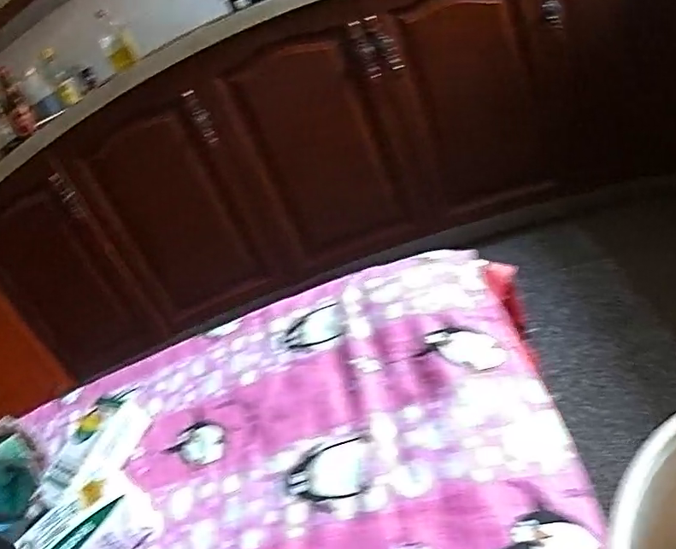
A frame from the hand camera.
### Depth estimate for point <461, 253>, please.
Approx. 0.423 m.

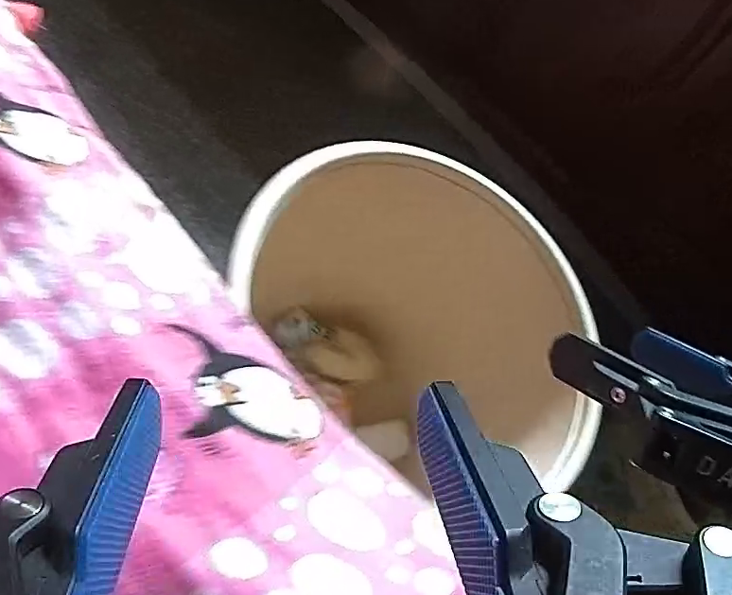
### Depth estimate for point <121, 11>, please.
Approx. 0.971 m.

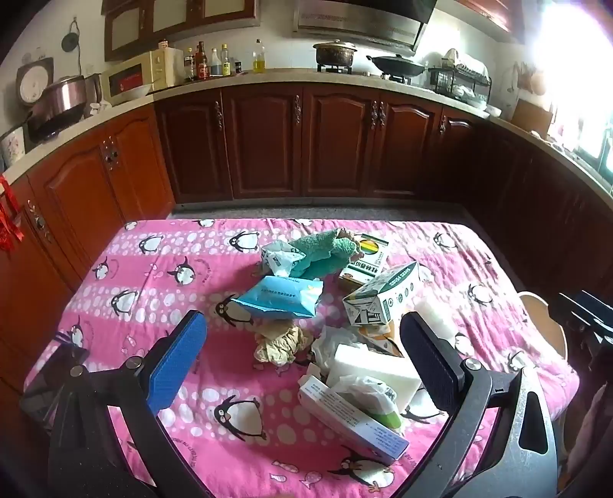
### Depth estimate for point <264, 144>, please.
Approx. 1.149 m.

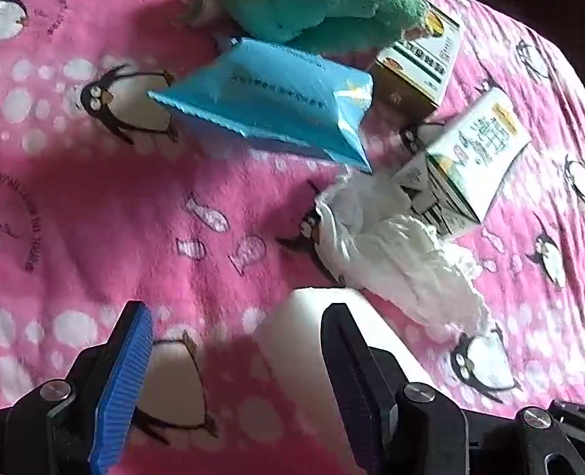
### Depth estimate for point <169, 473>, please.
Approx. 0.153 m.

